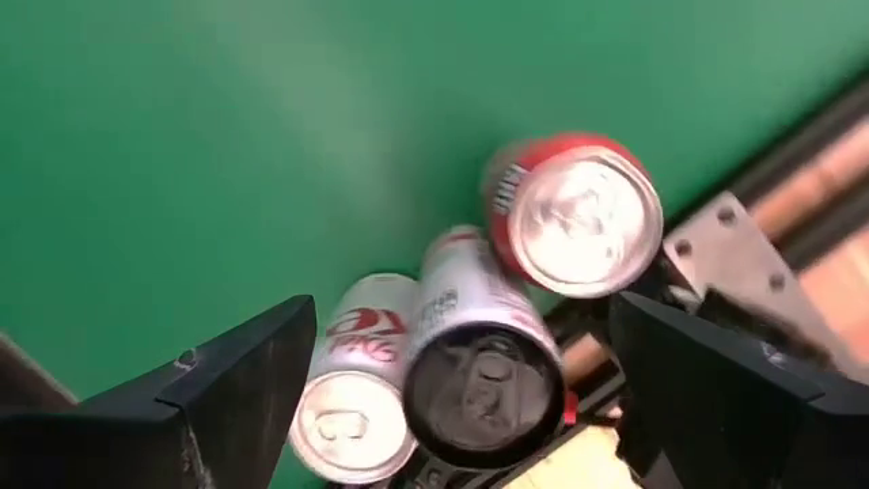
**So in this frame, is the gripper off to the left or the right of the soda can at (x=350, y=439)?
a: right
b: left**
a: right

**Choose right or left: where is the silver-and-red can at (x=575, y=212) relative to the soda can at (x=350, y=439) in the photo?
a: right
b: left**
a: right

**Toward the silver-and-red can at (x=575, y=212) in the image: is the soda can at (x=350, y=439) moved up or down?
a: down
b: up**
b: up

